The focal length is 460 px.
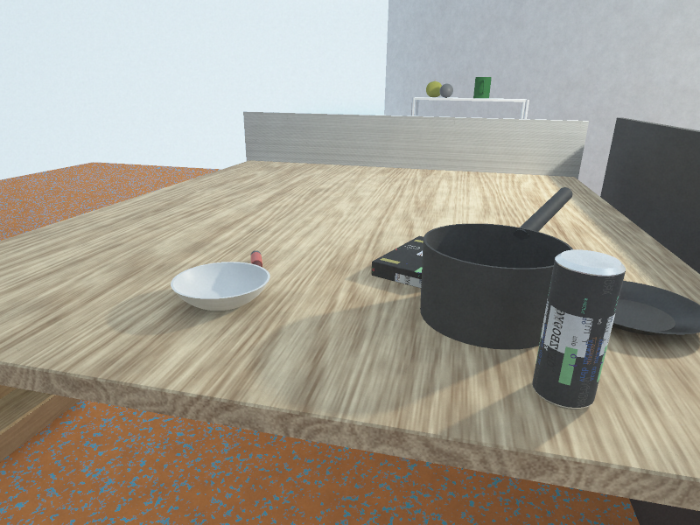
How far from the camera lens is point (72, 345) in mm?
497

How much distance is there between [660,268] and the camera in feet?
2.440

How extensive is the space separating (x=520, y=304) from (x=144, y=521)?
1.007m

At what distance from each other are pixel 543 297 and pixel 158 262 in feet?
1.855

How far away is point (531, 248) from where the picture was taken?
1.970ft

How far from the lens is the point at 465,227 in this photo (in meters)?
0.621

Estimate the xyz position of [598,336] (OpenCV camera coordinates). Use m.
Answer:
(0.204, 0.061, 0.379)

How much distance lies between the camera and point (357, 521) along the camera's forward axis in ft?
3.443

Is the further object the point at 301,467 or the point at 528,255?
the point at 301,467

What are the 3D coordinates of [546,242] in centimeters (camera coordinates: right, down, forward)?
(24.7, -2.5, 58.0)

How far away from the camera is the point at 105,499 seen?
1095 mm

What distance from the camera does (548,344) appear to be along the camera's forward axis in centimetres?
40.2

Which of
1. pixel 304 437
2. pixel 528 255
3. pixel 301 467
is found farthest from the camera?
pixel 301 467

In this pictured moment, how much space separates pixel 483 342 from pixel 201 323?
0.325 meters

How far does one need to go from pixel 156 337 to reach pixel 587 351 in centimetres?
43.4

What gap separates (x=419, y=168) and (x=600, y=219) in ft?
2.392

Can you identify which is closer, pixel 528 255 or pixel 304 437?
pixel 304 437

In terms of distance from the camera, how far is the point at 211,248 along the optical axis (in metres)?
0.799

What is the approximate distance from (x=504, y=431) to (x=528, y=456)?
26 mm

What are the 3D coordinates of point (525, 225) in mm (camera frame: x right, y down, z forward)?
(233, -49, 614)

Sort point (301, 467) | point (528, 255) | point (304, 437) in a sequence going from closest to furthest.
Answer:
point (304, 437), point (528, 255), point (301, 467)

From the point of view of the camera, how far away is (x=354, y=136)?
1655 millimetres
